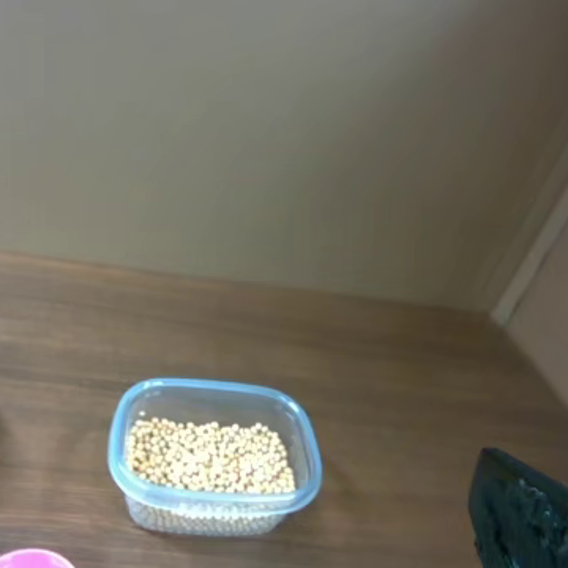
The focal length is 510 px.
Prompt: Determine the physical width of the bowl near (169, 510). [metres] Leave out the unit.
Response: 0.158

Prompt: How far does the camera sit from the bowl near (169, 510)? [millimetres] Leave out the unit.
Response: 350

